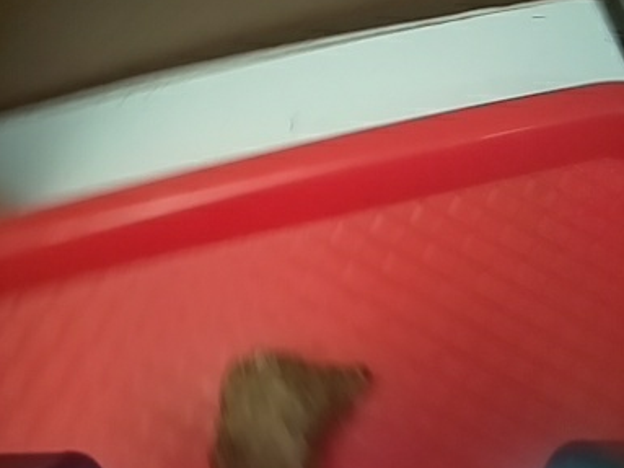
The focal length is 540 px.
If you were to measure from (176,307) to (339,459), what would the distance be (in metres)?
0.059

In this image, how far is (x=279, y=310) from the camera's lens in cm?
14.5

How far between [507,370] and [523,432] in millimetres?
17

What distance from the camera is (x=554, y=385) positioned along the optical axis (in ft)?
0.458

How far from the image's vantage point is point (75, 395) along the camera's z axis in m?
0.137

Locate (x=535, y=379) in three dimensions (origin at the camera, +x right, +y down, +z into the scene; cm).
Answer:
(6.0, 3.8, 14.0)

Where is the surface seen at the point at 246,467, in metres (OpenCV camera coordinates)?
(-0.016, 0.058, 0.129)

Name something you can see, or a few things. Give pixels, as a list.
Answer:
- rock [279,426]

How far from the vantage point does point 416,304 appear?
0.146 metres

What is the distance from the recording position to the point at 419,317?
145mm

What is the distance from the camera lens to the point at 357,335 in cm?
14.3

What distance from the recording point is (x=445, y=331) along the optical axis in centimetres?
14.4

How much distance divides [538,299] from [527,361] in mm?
18

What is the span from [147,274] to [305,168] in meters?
0.052

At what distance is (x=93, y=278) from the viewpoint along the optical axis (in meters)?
0.148
